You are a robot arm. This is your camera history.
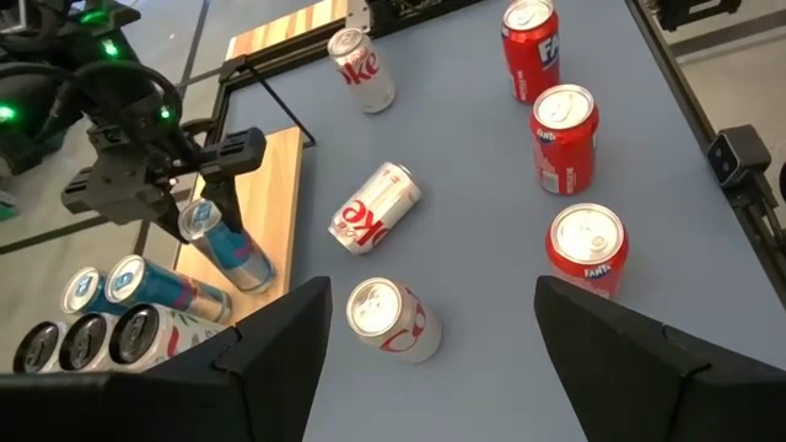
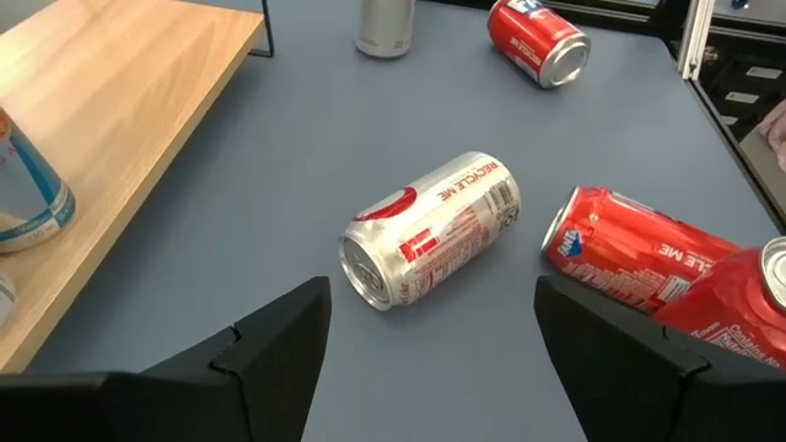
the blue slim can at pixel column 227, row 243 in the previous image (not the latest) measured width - 4 cm
